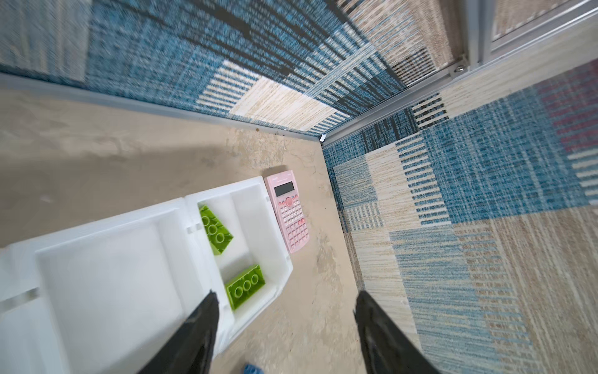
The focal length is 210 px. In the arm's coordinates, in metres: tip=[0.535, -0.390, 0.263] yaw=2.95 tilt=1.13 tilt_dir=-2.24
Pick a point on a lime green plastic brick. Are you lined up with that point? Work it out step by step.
Lime green plastic brick: pixel (248, 282)
Where the gripper would land, going straight down: (141, 298)
Offset right in the picture ≈ 0.130 m
Offset up in the picture ≈ 0.018 m
Picture right, in the arm's axes = (cos(yaw), sin(yaw)) = (cos(2.95), sin(2.95)) = (-0.982, 0.190)
Picture up, in the arm's axes = (-sin(yaw), cos(yaw)) = (-0.190, -0.982)
Move = offset right × picture right + offset up × picture up = 0.130 × (-0.982, 0.190) + 0.018 × (-0.190, -0.982) = (-0.131, 0.007) m
New position = tip + move = (0.535, -0.390) + (-0.131, 0.007) = (0.404, -0.383) m
Distance to move = √((-0.131)² + 0.007²) = 0.131 m
Lined up (within 0.02 m)? 0.131 ≥ 0.02, so no
